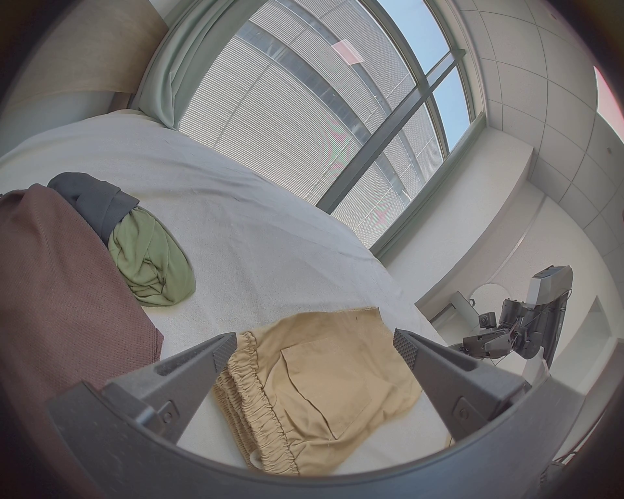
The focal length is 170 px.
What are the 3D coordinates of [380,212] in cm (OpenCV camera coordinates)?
(79.5, -43.5, 185.7)

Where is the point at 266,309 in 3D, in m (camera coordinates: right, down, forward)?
(-0.074, 0.096, 0.259)

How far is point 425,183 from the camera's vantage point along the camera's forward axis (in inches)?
71.15

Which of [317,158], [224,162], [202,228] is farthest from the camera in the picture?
[317,158]

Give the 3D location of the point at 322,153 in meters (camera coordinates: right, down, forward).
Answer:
(0.087, -0.784, 1.259)

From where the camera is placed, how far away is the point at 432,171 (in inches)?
70.50

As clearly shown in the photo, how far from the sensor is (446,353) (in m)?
0.051

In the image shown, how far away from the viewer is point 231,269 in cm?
27.3

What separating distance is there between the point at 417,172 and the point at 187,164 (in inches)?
85.92

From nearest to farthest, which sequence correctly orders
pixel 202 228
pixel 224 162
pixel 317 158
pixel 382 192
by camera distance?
pixel 202 228
pixel 224 162
pixel 317 158
pixel 382 192

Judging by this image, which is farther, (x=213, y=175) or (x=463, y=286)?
(x=463, y=286)

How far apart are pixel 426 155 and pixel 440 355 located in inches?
92.11

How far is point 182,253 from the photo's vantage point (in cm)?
19.7

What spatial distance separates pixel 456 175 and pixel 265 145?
88.15 inches

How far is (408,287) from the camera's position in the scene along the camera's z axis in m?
1.838

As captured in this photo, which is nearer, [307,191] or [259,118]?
[259,118]

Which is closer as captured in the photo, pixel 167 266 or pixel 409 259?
pixel 167 266

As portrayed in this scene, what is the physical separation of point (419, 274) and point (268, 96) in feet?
7.270

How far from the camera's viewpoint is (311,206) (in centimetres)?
124.0

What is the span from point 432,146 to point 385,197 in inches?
36.68

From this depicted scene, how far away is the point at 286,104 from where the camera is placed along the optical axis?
0.891 m

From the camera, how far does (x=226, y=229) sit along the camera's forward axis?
1.129 feet

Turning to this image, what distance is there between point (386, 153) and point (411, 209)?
78.9 cm
